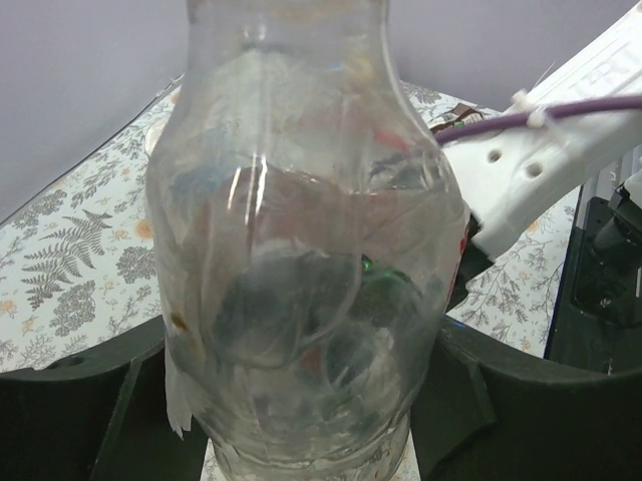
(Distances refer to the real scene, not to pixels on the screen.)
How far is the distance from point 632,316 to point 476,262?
1.280 feet

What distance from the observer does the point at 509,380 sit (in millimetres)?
63

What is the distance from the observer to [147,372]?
77mm

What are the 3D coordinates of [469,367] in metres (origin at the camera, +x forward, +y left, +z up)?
(0.076, -0.030, -0.024)

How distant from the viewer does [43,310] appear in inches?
18.72

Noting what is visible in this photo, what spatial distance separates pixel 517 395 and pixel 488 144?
0.18 meters

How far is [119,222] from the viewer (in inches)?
21.71

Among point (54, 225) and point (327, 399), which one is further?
point (54, 225)

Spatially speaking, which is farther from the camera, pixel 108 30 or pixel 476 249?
pixel 108 30

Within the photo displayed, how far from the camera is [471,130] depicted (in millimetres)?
221

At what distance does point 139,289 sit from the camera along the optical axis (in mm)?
494

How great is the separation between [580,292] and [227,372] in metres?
0.55

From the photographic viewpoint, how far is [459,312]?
480mm

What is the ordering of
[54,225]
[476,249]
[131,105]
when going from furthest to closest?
1. [131,105]
2. [54,225]
3. [476,249]

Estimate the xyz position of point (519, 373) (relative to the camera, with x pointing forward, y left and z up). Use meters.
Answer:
(0.067, -0.035, -0.022)

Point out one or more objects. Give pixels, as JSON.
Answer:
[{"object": "clear bottle", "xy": [302, 252]}]

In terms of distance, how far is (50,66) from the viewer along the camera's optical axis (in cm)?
54.3

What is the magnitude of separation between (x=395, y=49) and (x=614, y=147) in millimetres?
643
